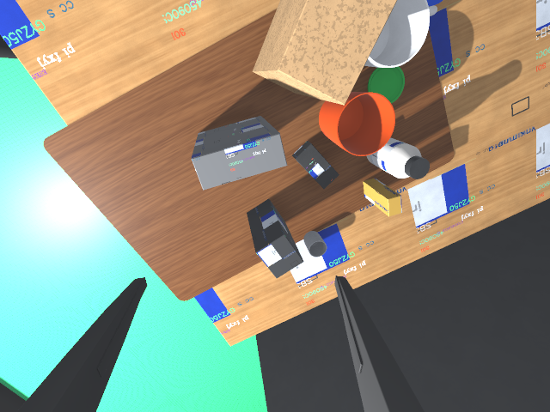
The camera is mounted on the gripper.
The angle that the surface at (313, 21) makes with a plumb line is 90 deg.
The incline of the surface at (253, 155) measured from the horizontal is 0 deg.
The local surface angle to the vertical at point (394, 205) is 90 deg.
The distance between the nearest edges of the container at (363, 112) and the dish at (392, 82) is 1.2 centimetres.
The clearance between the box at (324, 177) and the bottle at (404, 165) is 6.0 centimetres.
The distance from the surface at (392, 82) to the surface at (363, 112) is 6.1 centimetres.
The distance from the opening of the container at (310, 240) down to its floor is 3.4 centimetres.
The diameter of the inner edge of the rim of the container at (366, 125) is 7.9 centimetres.
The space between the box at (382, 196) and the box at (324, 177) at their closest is 5.9 centimetres.
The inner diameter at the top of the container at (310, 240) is 3.0 centimetres.
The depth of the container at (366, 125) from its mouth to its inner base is 8.5 centimetres.
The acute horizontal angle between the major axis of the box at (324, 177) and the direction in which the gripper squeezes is 46 deg.
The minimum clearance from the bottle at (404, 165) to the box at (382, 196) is 2.3 centimetres.
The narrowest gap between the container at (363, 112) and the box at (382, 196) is 8.0 centimetres.
